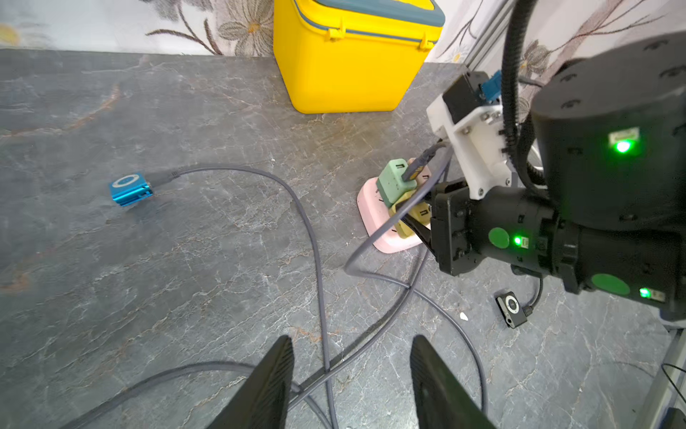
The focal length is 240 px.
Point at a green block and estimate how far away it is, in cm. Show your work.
Location: (391, 186)
Endpoints: (384, 167), (403, 193)
Span in the image = sqrt((403 - 384)^2 + (193 - 167)^2) = 32 px
Physical span: about 4.0 cm
Distance from the camera = focal length * physical span / span in the image = 240 * 4.0 / 32 = 30.0 cm
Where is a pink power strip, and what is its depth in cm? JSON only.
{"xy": [370, 201], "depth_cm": 31.8}
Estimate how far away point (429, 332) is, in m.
0.30
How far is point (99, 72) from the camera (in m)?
0.30
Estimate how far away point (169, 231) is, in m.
0.25
